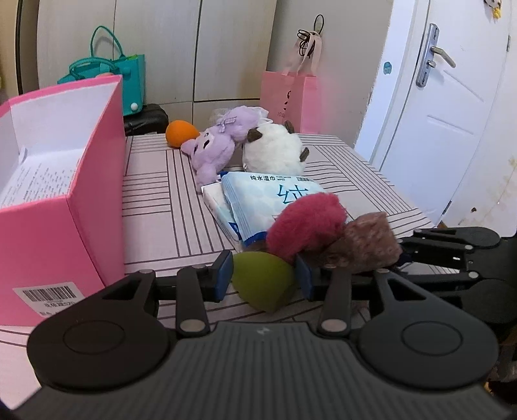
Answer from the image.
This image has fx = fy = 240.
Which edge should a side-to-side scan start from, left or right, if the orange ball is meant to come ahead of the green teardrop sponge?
left
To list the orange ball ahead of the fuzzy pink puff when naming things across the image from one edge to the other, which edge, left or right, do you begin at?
left
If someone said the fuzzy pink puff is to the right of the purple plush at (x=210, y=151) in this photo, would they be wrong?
no
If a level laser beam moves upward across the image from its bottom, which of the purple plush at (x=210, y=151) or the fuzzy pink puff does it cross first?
the fuzzy pink puff
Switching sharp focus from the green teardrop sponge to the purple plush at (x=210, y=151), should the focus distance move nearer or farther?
farther
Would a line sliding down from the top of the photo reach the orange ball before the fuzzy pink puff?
yes
